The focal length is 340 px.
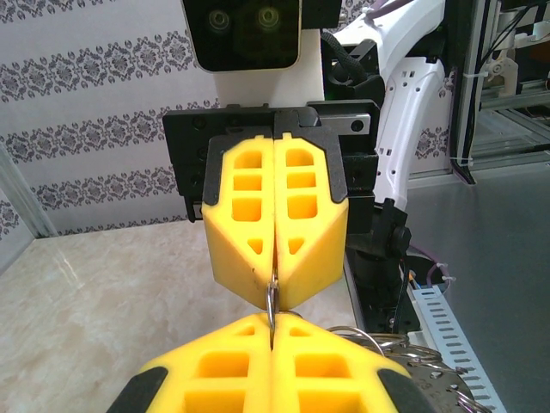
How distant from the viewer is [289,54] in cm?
13.5

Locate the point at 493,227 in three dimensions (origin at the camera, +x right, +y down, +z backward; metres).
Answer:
(0.389, 0.031, -0.580)

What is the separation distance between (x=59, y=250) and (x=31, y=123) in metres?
0.29

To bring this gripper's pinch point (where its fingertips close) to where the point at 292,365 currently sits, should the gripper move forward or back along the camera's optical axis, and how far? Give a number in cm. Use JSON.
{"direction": "back", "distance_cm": 2.7}

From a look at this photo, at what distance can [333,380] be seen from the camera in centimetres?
6.1

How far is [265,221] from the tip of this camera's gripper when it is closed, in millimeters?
35

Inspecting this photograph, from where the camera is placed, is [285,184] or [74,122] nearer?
[285,184]

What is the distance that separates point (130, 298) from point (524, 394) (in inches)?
22.20

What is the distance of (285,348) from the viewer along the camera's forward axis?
0.07 metres

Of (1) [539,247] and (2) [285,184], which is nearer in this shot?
(2) [285,184]

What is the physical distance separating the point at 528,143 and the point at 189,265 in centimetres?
82.8

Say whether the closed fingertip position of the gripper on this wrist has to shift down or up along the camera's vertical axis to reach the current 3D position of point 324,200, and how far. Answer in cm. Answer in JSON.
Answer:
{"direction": "up", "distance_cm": 3.7}

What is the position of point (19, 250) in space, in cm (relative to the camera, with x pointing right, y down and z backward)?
(-59.4, 9.8, -79.4)

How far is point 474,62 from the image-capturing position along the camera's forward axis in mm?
613

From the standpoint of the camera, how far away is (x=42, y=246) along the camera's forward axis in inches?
30.67

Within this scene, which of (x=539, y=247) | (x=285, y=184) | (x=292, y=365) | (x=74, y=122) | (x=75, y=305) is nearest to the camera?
(x=292, y=365)

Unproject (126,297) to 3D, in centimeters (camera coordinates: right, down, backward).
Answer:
(-24.9, 15.3, -58.8)

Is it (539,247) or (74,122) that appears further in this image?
(74,122)

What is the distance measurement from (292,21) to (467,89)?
0.66 metres

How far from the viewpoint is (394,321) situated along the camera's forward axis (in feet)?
1.48

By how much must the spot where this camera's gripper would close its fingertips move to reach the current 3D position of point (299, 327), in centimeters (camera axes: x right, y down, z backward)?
(0.7, -0.5, 1.1)

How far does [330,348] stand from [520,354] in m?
0.45

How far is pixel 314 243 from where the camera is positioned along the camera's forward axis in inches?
4.18

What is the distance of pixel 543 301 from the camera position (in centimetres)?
44.7

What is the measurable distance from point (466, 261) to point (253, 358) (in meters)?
0.56

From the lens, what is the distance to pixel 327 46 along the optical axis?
0.24 m

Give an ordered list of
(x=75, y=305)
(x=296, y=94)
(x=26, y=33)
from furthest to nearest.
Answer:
(x=26, y=33) > (x=75, y=305) > (x=296, y=94)
